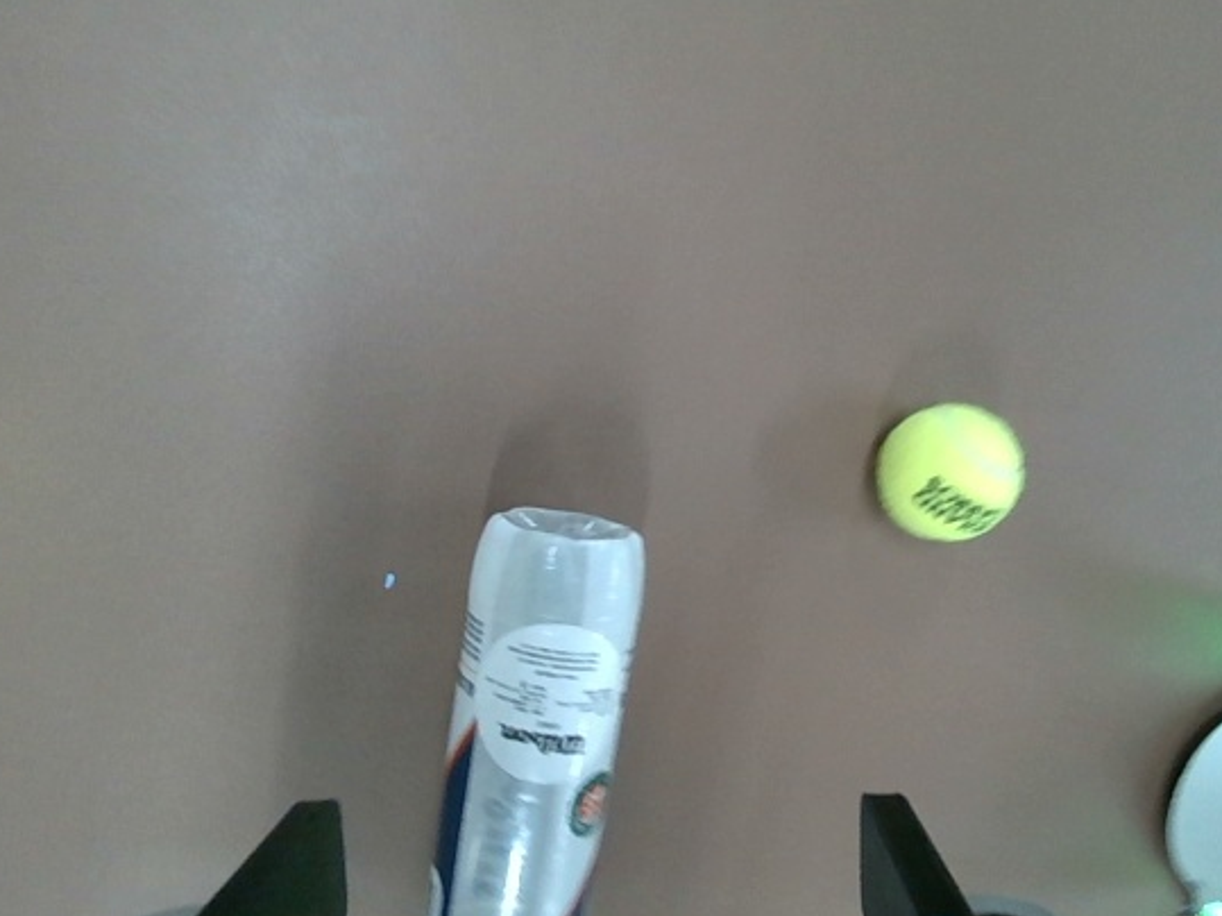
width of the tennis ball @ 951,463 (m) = 0.070
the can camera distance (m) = 0.358
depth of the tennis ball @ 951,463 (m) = 0.412
